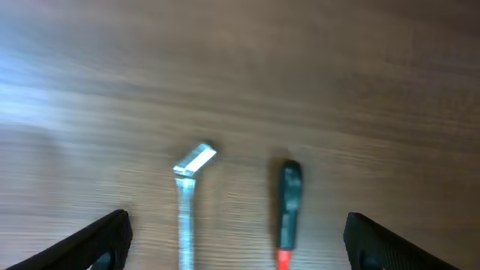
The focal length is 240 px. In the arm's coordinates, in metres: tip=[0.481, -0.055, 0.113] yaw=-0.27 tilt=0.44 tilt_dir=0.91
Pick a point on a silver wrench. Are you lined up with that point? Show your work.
Silver wrench: pixel (184, 217)
Going straight down, the gripper lands at: (214, 170)
Gap right in the picture ~ -0.024 m
Gap up in the picture ~ -0.041 m
Picture right, in the arm's axes = (cos(yaw), sin(yaw)) = (cos(-0.27), sin(-0.27)) = (0.964, -0.267)
Picture up, in the arm's axes = (-sin(yaw), cos(yaw)) = (0.267, 0.964)
Move = gap right * picture right + gap up * picture up = -0.024 * (0.964, -0.267) + (-0.041) * (0.267, 0.964) = (-0.034, -0.033) m
New position = tip + move = (0.481, -0.055) + (-0.034, -0.033) = (0.447, -0.088) m
Length of the move = sqrt((-0.034)**2 + (-0.033)**2) = 0.047 m
Lined up (within 0.02 m)? 0.047 >= 0.02, so no
